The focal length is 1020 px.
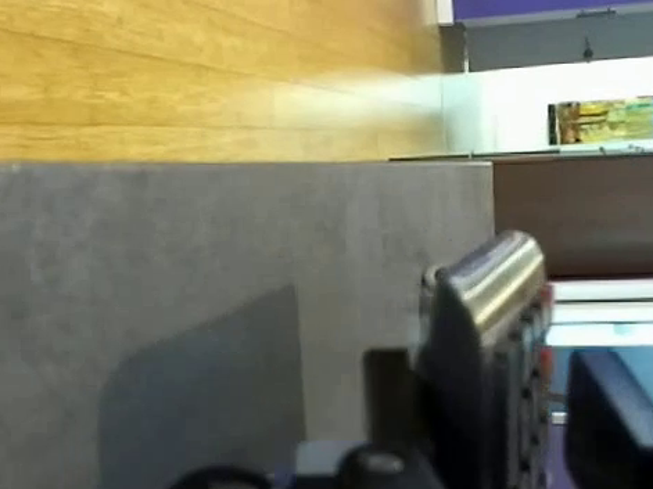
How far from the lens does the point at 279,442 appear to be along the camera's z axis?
0.228 metres

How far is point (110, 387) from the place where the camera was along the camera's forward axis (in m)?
0.146

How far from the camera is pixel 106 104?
6.047ft

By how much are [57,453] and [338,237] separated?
0.163 meters

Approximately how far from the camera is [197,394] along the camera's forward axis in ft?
0.590

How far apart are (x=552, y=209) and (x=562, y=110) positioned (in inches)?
89.32

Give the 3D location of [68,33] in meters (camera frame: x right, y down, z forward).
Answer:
(-0.437, -0.356, 1.725)

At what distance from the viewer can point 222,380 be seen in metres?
0.193

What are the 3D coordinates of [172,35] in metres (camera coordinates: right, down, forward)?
(-0.324, -0.440, 2.149)

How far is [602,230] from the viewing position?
3.320 meters

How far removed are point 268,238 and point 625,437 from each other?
11.2cm

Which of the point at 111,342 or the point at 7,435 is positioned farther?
the point at 111,342

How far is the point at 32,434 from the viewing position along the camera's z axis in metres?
0.125

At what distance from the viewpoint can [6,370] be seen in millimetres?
120

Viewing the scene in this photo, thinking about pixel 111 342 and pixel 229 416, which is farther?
pixel 229 416

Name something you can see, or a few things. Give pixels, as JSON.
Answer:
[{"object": "calculator", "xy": [495, 286]}]

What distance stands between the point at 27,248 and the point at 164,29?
6.721ft

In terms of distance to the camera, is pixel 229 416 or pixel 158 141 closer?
pixel 229 416
